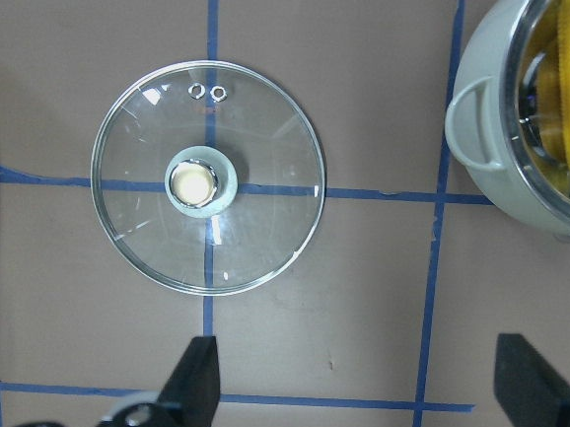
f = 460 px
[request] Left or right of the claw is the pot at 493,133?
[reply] right
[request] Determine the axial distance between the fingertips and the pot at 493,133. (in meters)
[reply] 0.209 meters
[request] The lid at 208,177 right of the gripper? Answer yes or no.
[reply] no
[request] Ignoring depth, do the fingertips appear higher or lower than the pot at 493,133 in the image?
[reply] lower
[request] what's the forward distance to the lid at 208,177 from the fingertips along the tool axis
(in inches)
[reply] 10.4 inches
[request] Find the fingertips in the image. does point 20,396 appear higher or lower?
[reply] lower
